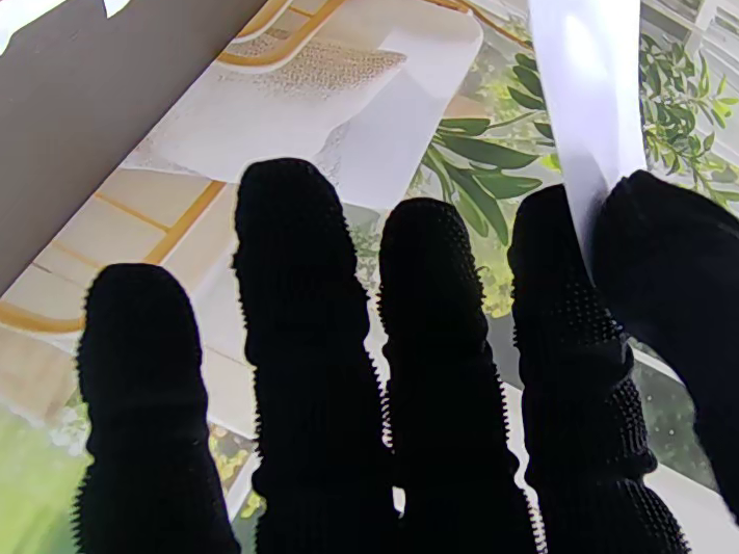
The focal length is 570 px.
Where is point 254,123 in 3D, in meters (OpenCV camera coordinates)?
(-0.102, -0.139, 0.540)

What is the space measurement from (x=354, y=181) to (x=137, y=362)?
44.6 cm

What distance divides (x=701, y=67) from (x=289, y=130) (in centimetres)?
64.3

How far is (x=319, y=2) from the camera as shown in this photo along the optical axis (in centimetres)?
62.3

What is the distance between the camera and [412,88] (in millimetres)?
604

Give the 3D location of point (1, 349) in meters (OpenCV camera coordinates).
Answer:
(-0.246, 0.050, 0.413)

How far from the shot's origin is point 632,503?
0.093 metres

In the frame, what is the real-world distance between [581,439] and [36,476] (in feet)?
1.319

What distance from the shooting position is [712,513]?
0.493 metres

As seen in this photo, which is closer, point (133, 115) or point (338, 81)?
point (133, 115)

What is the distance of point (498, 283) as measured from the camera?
0.533 metres

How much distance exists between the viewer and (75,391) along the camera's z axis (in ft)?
1.360

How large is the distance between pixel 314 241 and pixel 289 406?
0.028m

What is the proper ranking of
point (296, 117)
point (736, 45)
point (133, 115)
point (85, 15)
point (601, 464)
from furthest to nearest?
1. point (736, 45)
2. point (296, 117)
3. point (133, 115)
4. point (85, 15)
5. point (601, 464)

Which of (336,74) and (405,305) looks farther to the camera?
(336,74)

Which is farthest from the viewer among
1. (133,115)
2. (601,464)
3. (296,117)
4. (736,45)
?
(736,45)

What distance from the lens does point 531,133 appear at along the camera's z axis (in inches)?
24.47

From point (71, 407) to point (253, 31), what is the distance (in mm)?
382

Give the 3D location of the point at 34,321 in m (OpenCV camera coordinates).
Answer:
(-0.231, 0.032, 0.425)

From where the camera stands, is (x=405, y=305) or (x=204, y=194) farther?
(x=204, y=194)

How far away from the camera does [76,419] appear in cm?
40.8

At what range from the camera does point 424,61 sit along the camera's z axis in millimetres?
626
